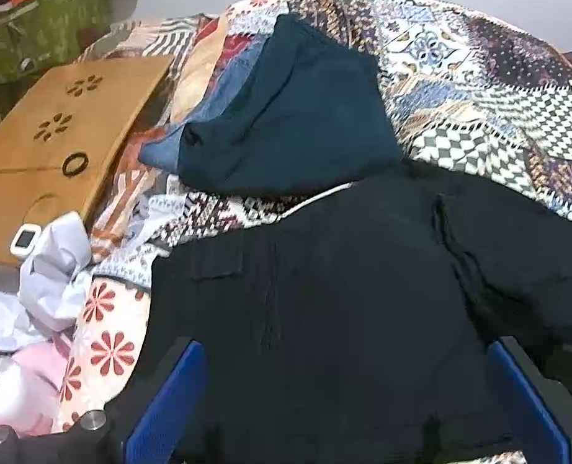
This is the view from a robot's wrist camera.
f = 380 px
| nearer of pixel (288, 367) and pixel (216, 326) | Pixel (288, 367). |
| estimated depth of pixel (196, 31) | 0.825 m. |
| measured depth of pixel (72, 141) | 0.526 m. |
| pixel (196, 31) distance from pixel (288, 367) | 0.865 m. |
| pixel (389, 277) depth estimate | 0.239 m. |
